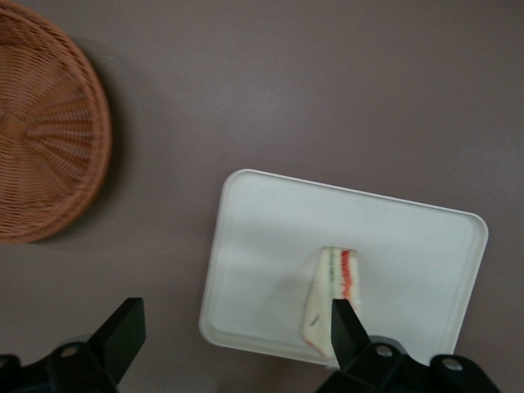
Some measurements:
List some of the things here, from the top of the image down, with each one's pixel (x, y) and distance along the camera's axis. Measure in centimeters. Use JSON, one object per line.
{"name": "brown wicker basket", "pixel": [55, 121], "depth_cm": 42.5}
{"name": "white rectangular tray", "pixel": [419, 264], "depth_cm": 46.2}

